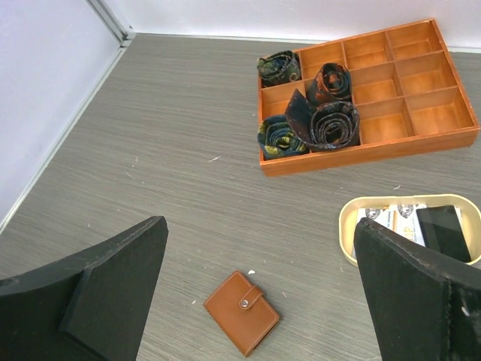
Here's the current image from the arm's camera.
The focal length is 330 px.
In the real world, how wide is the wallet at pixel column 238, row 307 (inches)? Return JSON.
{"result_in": 3.9}
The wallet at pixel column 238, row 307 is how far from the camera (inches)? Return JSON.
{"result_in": 19.0}
